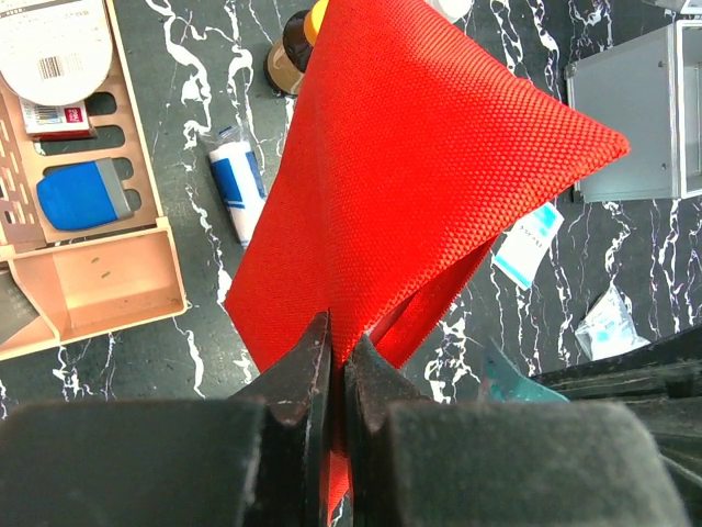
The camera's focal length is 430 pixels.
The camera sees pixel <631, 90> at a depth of 42.3 cm.
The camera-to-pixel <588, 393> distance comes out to 13.0 cm.
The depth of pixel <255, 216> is 33.7 cm.
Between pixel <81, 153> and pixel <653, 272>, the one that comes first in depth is pixel <81, 153>.
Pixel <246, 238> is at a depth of 34.2 cm.
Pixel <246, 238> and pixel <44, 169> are 14.8 cm apart.
